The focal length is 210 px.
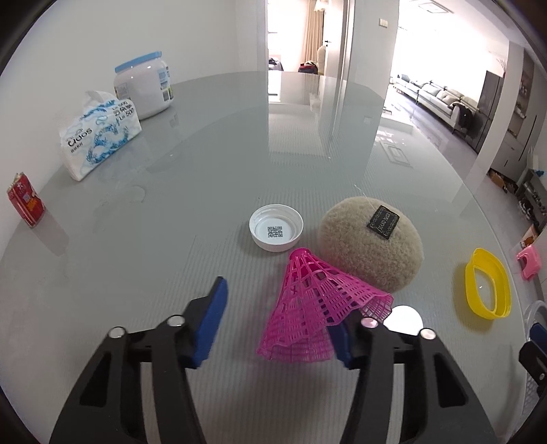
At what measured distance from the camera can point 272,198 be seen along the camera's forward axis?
0.645 ft

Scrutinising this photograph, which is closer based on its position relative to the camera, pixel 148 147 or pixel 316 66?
pixel 148 147

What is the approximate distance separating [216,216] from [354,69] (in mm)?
2136

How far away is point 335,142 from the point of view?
276 millimetres

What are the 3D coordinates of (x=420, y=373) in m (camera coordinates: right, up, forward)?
(0.052, -0.051, 0.047)

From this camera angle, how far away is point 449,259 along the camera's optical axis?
0.151 m

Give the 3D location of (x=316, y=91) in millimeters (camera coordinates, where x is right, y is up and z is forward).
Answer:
(120, 386, 489)

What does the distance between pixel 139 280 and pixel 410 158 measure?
1.235 ft

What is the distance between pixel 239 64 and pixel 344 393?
2194mm

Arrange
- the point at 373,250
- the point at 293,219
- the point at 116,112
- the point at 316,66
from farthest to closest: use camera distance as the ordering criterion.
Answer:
the point at 316,66 > the point at 116,112 > the point at 293,219 > the point at 373,250

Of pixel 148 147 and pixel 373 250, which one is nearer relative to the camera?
pixel 373 250

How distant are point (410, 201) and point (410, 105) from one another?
17.351ft

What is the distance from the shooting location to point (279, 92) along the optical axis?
0.463m

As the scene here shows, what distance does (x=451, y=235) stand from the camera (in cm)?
17.0

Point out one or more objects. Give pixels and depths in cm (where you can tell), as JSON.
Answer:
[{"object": "white bottle cap", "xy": [276, 231], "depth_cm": 16.3}, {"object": "small red can", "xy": [26, 200]}, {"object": "beige plush ball", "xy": [371, 248], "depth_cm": 11.3}, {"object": "yellow plastic ring", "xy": [489, 283]}, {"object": "blue lid", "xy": [138, 61]}, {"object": "pink plastic shuttlecock skirt", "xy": [315, 307], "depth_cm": 9.0}]

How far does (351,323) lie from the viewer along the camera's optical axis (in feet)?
0.258

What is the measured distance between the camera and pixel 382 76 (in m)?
1.441

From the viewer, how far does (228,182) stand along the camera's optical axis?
8.34 inches
